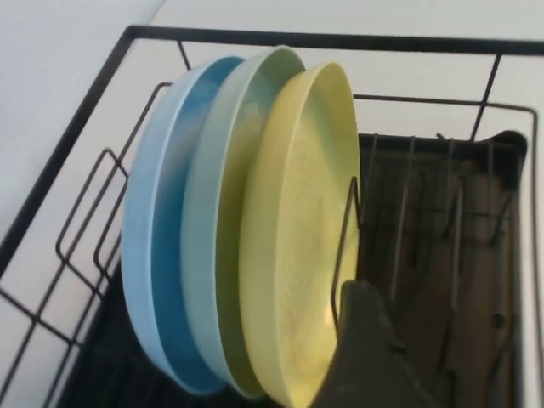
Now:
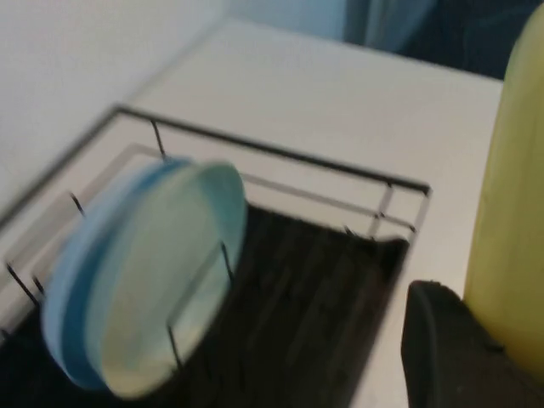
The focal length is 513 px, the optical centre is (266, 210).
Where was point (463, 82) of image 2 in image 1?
out of view
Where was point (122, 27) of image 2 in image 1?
out of view
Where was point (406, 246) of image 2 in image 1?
[523, 139]
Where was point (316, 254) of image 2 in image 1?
[409, 175]
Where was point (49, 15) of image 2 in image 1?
out of view
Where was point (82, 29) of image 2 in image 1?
out of view
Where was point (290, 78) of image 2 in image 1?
out of view
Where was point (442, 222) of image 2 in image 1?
out of view
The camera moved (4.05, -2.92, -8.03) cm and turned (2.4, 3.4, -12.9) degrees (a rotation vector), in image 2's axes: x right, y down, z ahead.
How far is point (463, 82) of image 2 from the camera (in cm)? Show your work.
Same point in image 1: out of view, so can't triangulate
Estimated depth ≈ 62.9 cm
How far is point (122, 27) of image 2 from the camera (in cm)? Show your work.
Same point in image 1: out of view, so can't triangulate
Estimated depth ≈ 58.8 cm
